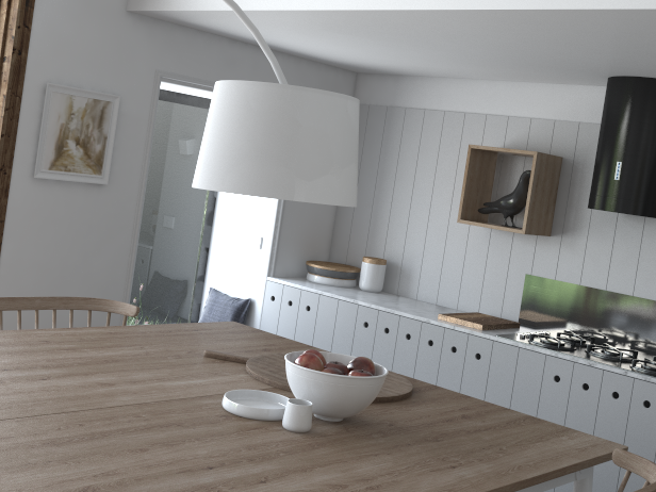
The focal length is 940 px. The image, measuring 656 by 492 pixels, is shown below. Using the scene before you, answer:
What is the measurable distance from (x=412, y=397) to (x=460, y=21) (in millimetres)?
1527

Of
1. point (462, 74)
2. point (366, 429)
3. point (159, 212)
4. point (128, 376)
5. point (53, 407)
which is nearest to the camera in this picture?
point (53, 407)

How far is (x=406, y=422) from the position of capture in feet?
9.62

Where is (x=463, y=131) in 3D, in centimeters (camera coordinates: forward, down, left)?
(572, -70, -83)

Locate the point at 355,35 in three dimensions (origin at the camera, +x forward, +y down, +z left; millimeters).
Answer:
(4574, -1033, -130)

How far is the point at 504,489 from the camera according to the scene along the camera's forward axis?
2445mm

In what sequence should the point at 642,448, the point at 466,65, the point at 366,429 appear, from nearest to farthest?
1. the point at 366,429
2. the point at 642,448
3. the point at 466,65

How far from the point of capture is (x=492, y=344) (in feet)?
16.1

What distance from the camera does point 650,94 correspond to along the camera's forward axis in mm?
4551

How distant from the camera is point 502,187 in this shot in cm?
554

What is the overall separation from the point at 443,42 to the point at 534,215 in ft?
4.11

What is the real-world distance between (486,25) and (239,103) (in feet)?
5.57

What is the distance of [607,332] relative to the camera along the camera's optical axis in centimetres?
508

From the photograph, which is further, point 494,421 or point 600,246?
point 600,246

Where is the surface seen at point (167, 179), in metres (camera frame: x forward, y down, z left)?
(6.02, -0.43, 1.03)

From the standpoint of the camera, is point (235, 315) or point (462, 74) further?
point (235, 315)

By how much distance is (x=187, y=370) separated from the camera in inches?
126

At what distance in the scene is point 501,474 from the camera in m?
2.54

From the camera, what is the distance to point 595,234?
5.14 metres

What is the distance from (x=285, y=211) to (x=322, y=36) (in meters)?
1.52

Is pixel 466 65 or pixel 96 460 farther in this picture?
pixel 466 65

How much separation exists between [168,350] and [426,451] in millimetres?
1184

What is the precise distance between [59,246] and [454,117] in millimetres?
2480
